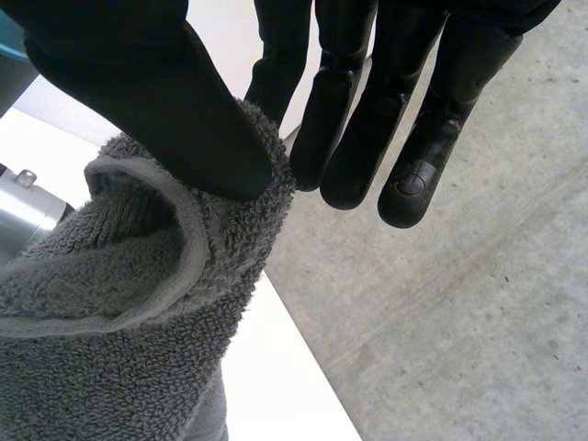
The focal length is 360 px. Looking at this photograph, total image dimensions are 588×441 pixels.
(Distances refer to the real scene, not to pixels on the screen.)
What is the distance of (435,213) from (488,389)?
351 millimetres

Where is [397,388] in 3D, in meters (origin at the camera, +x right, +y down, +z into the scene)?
(0.216, 0.346, 0.730)

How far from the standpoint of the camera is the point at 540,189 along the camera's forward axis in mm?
694

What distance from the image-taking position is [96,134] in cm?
75.7

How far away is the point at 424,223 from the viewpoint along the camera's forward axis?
792 mm

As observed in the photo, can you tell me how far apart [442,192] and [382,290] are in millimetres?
253

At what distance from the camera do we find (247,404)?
0.567 meters

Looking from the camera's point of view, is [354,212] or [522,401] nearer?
[522,401]

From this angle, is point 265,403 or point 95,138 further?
point 95,138

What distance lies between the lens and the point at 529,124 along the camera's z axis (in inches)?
28.93

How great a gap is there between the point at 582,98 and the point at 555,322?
0.435 metres

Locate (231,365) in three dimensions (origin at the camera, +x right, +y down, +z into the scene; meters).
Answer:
(-0.098, 0.246, 0.601)

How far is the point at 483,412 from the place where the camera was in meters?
0.645

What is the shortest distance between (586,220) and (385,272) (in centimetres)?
37.9

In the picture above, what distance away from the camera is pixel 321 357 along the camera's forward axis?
32.64 inches

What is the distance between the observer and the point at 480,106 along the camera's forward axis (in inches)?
31.41

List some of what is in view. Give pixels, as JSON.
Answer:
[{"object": "towel", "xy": [119, 322]}]
